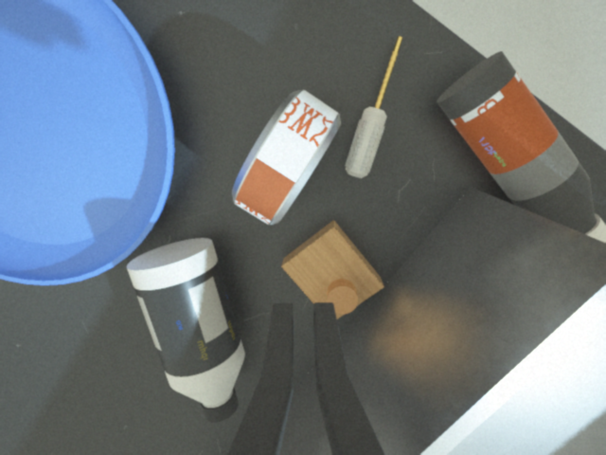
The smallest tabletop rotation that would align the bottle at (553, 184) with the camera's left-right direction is 48 deg.
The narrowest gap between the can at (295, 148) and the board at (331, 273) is 3.5 centimeters.
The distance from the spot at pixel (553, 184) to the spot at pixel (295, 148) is 16.8 centimeters.
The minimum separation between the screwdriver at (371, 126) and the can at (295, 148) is 1.8 centimeters.
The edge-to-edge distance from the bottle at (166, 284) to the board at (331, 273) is 4.7 centimeters.
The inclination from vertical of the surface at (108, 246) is 62 deg.
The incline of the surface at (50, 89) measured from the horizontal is 0 deg.
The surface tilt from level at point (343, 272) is 0 deg.
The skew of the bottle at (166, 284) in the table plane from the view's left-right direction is 78 deg.
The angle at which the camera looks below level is 74 deg.
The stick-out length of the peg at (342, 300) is 1.4 centimeters.
